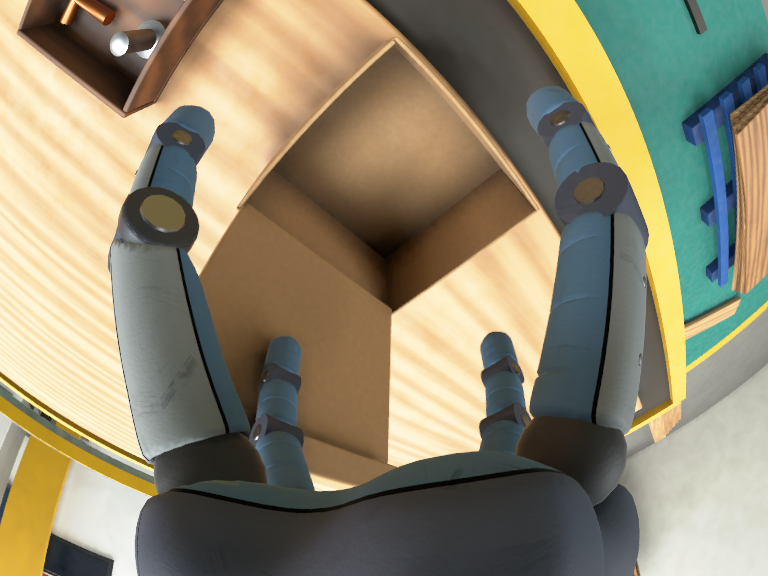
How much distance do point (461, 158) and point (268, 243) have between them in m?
0.188

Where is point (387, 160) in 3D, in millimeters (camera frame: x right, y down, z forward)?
(3, -115, 295)

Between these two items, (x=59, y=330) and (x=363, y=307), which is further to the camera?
(x=59, y=330)

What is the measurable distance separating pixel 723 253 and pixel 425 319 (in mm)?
1999

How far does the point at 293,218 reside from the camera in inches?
10.83

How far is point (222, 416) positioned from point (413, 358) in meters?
0.459

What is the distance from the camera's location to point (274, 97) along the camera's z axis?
10.00 inches

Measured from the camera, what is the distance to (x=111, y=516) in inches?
85.32

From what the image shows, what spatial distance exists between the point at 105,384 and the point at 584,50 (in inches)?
38.10

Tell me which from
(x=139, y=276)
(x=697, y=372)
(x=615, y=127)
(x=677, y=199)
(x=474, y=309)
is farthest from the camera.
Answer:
(x=697, y=372)

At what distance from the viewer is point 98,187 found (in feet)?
0.939

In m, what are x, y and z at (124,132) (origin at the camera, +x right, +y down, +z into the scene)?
(-0.263, -0.158, 0.252)

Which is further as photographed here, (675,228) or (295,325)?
(675,228)

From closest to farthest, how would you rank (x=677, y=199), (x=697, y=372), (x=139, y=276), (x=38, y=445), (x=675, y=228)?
(x=139, y=276) < (x=677, y=199) < (x=675, y=228) < (x=38, y=445) < (x=697, y=372)

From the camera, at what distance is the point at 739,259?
113.2 centimetres

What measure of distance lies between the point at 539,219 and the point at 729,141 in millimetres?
1532

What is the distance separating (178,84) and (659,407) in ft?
4.320

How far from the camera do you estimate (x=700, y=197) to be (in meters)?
1.139

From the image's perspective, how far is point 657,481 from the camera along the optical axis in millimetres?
3320

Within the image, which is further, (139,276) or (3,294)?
(3,294)

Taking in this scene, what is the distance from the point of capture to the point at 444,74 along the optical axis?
26.8cm

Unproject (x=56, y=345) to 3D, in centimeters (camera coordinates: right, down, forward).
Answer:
(-68.5, 12.0, 47.6)

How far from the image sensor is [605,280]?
0.159ft
